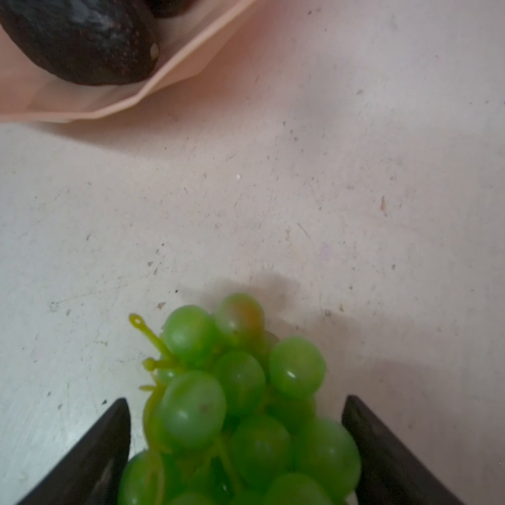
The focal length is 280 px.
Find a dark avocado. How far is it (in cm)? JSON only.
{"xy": [92, 41], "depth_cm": 13.2}
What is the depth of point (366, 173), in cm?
13.8
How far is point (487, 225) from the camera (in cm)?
12.5
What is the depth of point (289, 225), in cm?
13.6
